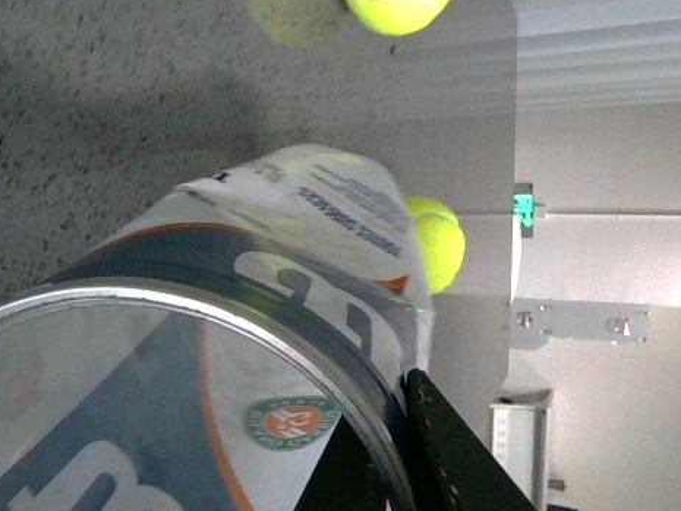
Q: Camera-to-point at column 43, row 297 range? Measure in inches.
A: 2.8 inches
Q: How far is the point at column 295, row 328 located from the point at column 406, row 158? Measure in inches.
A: 16.6 inches
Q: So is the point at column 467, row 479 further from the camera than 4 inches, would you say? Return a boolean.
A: false
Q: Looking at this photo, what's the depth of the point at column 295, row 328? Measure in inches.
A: 3.1 inches
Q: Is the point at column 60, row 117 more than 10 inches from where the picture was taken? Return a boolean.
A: false
